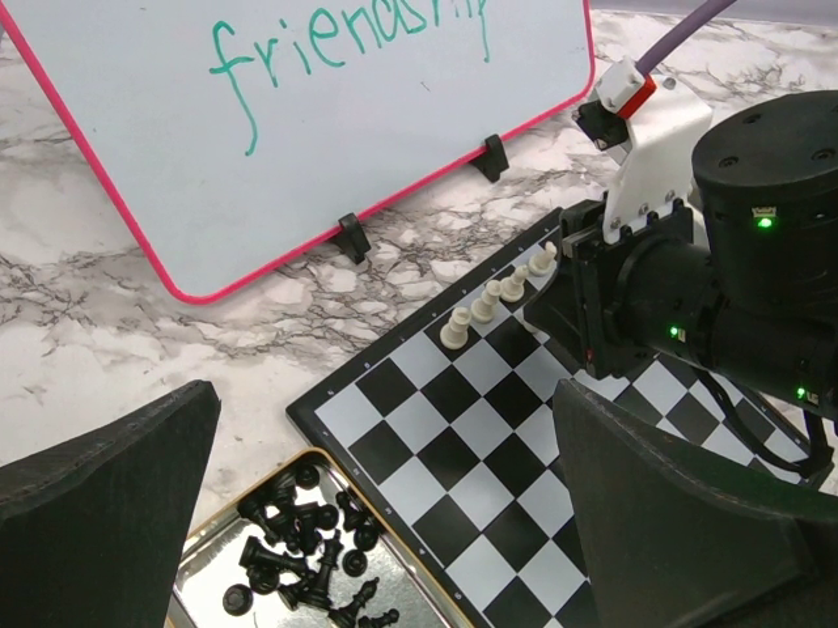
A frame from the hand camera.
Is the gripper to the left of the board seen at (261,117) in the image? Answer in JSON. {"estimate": false}
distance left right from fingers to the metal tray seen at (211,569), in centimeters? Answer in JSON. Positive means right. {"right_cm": -11.2}
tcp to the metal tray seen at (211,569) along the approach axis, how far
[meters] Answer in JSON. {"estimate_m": 0.022}
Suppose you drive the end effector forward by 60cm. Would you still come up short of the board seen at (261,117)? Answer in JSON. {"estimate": false}
